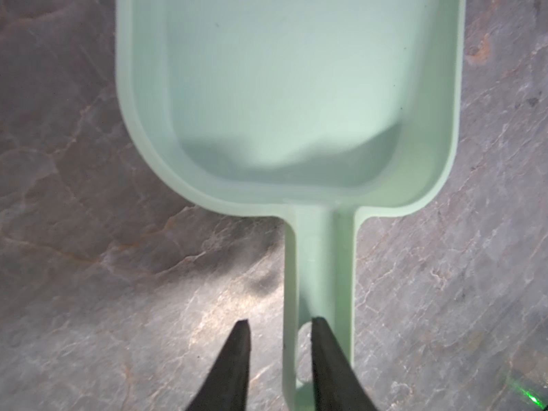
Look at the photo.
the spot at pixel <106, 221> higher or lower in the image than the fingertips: Higher.
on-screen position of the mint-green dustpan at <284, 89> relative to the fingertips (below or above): Above.
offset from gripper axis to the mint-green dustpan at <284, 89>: Right 6 mm / up 83 mm.
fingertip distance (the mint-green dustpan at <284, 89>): 100 mm.
